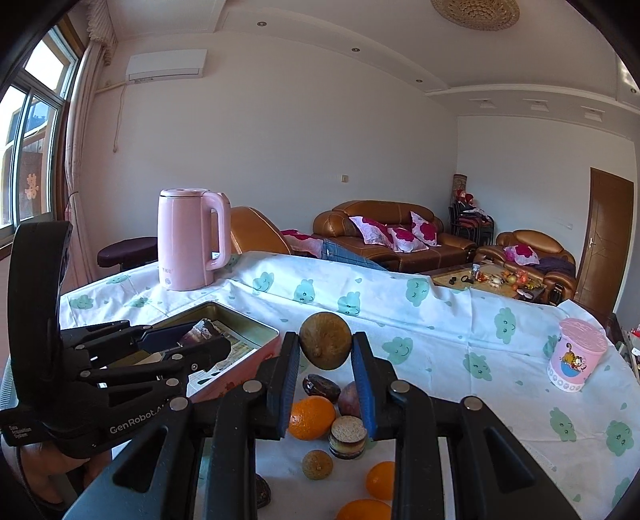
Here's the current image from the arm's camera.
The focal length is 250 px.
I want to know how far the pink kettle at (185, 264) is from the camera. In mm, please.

468 millimetres from the camera.

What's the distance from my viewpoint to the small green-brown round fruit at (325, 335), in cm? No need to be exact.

The depth is 11 centimetres.

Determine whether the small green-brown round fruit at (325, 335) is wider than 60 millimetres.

no

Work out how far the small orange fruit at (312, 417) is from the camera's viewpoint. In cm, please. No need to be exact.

18 centimetres from the camera.

